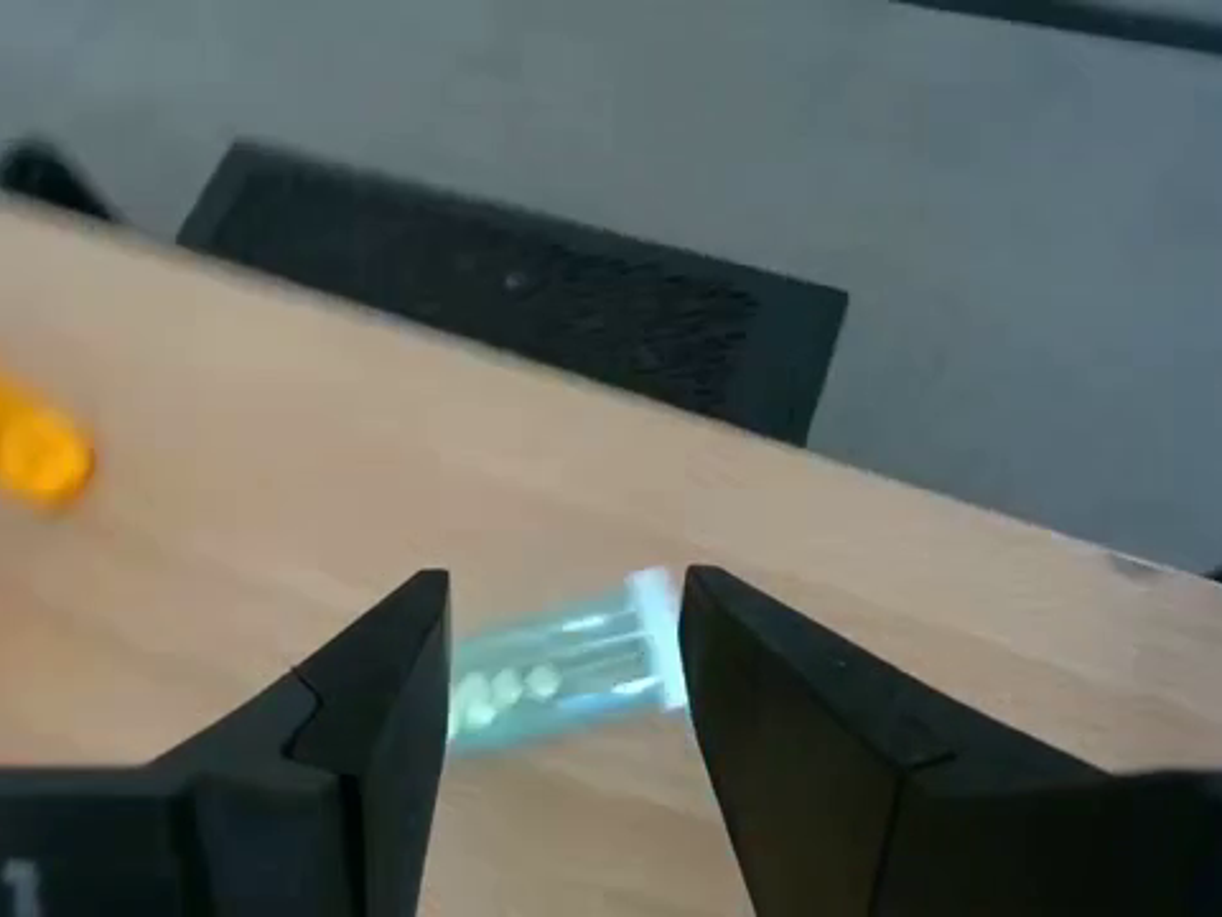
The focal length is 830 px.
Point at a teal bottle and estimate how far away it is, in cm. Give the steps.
Pixel: (558, 668)
Edges: (552, 613), (576, 725)
Apparent span = √((576 − 552)² + (725 − 613)²) = 115 px
Real span ≈ 2.3 cm
Depth = focal length × real span / apparent span = 830 × 2.3 / 115 = 16.6 cm
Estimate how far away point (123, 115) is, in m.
1.610
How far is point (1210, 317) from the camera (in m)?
1.149
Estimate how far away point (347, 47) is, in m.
1.604
